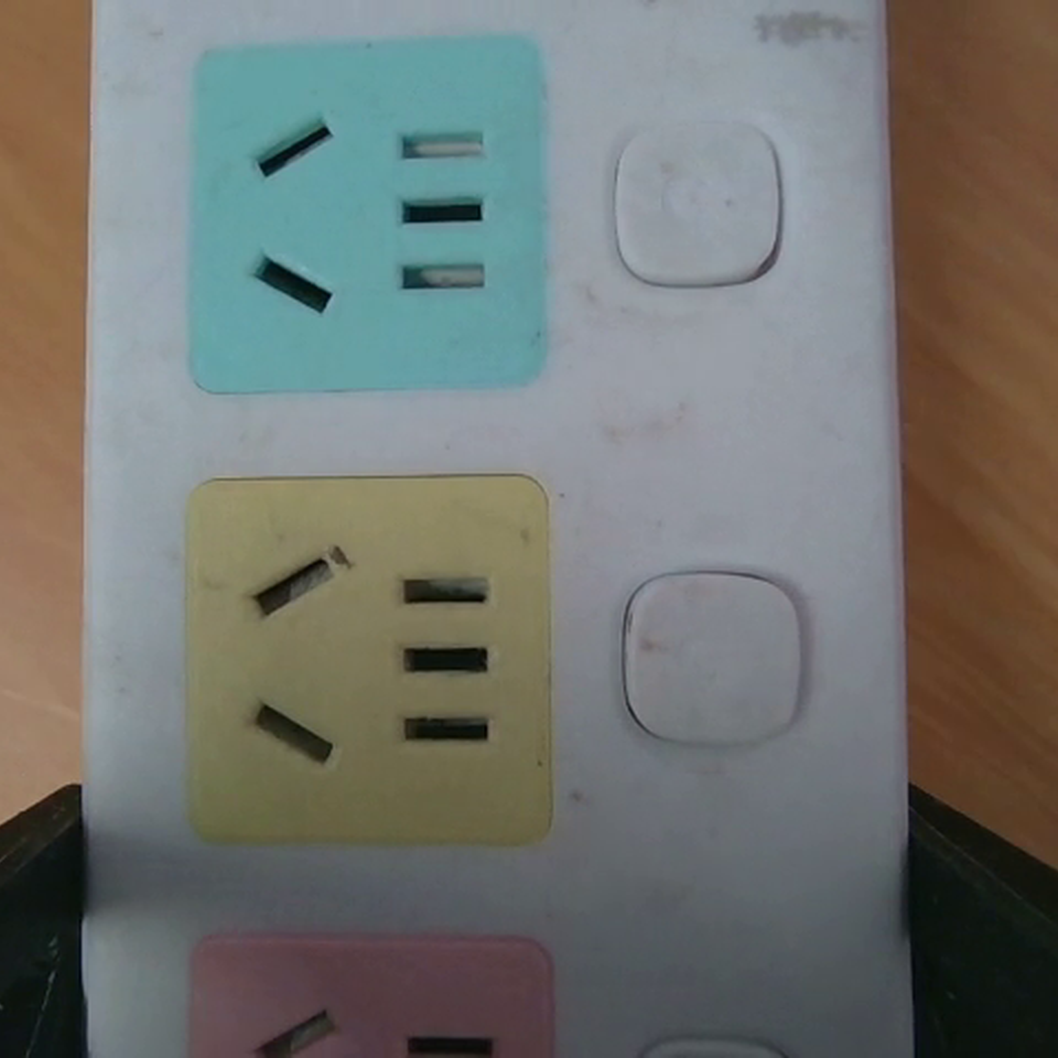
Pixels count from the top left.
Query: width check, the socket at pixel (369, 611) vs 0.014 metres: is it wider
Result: yep
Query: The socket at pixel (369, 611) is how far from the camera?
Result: about 8 centimetres
